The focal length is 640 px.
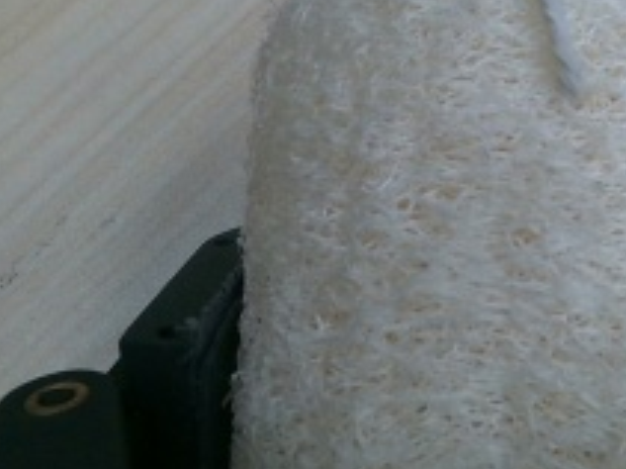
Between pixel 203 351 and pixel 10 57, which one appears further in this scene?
pixel 10 57

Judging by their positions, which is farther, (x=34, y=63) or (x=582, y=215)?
(x=34, y=63)

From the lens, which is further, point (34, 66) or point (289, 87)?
point (34, 66)

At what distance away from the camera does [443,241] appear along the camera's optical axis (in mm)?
63

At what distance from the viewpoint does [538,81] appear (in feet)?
0.211

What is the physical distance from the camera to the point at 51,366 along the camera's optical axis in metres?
0.123

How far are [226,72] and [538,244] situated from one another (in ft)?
0.287

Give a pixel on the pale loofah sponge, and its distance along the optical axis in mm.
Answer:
[491, 271], 61 mm

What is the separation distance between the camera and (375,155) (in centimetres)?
6.7

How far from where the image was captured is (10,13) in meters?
0.141

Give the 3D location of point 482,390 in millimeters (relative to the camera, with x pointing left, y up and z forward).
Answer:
(-16, -15, 59)

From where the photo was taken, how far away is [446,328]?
6.1 cm

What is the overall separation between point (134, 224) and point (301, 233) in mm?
65

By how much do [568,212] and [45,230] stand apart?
101 mm

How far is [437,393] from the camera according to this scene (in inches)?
2.34

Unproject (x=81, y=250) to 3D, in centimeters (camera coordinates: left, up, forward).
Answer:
(4.2, -0.3, 12.8)

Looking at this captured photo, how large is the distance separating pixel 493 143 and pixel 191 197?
0.075 m

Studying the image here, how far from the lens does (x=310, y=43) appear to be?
76mm
